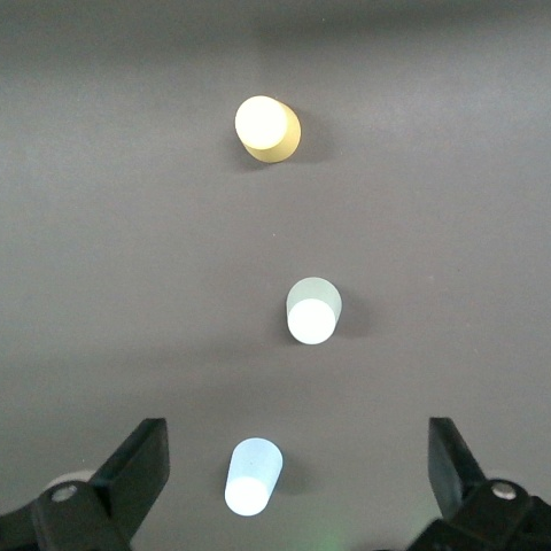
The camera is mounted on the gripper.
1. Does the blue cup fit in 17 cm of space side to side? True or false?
true
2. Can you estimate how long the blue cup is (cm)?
10.6 cm
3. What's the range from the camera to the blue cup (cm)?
57.7 cm
